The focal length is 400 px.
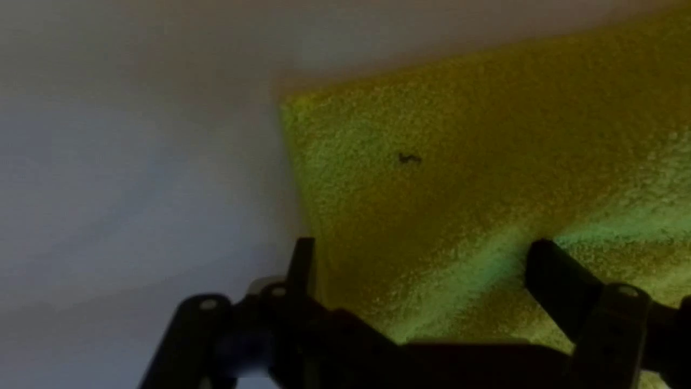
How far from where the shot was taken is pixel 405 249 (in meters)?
0.16

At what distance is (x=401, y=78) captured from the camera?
0.484 ft

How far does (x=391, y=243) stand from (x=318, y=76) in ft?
0.23

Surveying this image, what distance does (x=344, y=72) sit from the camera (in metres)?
0.15

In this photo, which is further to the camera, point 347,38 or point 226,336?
point 347,38

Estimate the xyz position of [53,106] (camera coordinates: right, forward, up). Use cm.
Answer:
(-11.2, 15.1, 3.5)

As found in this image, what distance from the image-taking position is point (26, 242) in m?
0.16

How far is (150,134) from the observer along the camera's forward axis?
0.15 metres

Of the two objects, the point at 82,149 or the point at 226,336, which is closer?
the point at 226,336

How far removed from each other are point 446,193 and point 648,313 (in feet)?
0.23

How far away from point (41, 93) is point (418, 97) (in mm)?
142

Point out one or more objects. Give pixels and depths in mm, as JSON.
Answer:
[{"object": "cloth", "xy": [464, 178], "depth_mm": 153}]

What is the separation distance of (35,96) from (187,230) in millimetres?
75

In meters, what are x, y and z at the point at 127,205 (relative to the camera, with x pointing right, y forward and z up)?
(-0.088, 0.159, -0.003)

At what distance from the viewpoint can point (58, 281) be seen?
168 mm

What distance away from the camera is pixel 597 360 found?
80 millimetres

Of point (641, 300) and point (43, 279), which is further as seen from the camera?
point (43, 279)

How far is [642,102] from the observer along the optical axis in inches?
5.75
